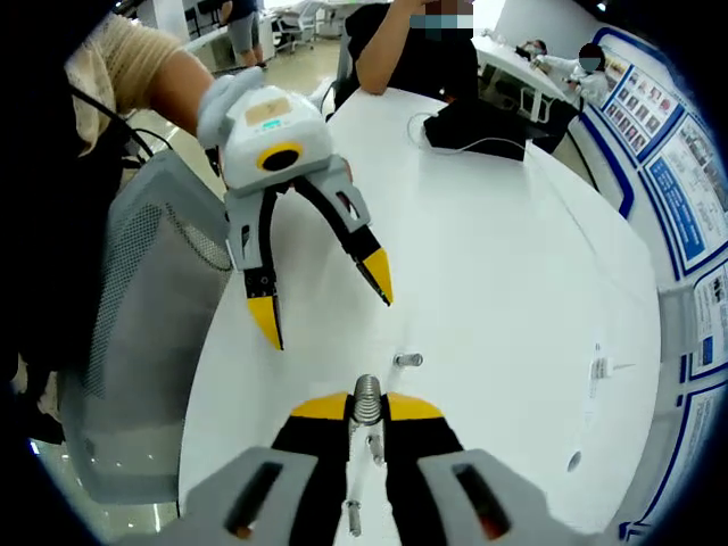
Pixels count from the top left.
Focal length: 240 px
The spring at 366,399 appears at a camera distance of 0.11 m.
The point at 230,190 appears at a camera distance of 0.15 m.
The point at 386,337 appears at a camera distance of 0.25 m.
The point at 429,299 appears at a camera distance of 0.27 m.
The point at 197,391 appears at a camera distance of 0.20 m.
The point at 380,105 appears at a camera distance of 0.40 m.
